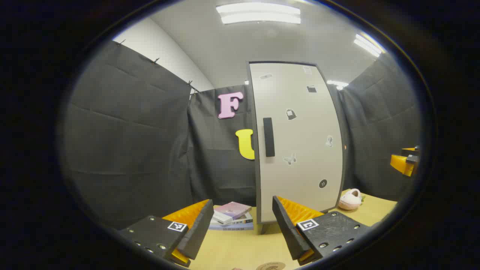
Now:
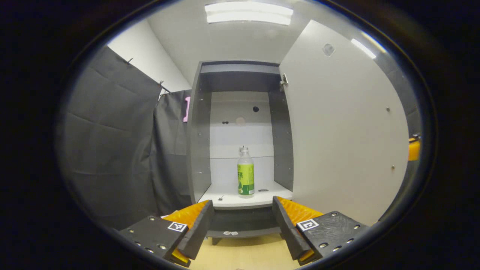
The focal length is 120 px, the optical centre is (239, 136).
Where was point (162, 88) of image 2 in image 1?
[191, 88]
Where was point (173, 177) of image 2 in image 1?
[212, 172]
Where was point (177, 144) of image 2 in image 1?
[215, 139]
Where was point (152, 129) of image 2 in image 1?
[187, 127]
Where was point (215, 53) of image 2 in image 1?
[236, 52]
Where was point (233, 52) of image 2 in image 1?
[252, 51]
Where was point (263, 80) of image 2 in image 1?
hidden
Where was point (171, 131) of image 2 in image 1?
[208, 128]
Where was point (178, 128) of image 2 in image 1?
[214, 125]
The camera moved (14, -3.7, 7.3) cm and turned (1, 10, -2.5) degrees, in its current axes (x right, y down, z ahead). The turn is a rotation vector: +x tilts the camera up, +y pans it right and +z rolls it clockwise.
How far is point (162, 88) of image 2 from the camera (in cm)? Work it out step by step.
In image 1: (191, 88)
Lens distortion: too large to triangulate
Estimated depth ≈ 107.1 cm
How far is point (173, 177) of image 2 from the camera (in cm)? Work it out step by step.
In image 1: (212, 172)
Lens distortion: too large to triangulate
Estimated depth ≈ 84.2 cm
